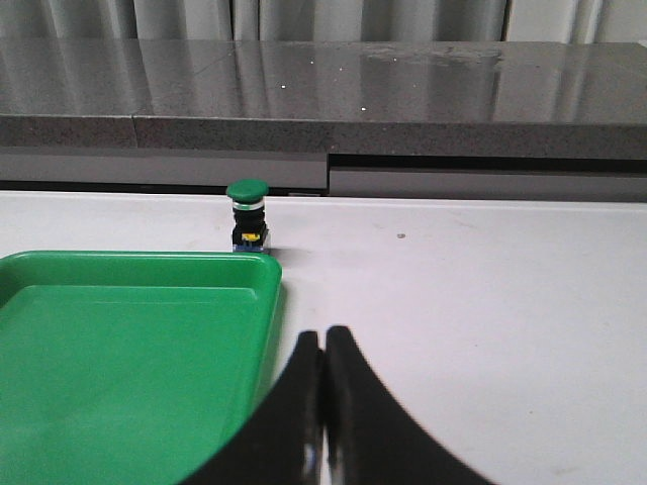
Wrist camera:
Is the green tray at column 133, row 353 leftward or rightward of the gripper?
left

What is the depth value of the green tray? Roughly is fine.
around 371 mm

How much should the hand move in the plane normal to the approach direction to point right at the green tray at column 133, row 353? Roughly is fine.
left 141 mm and down 144 mm

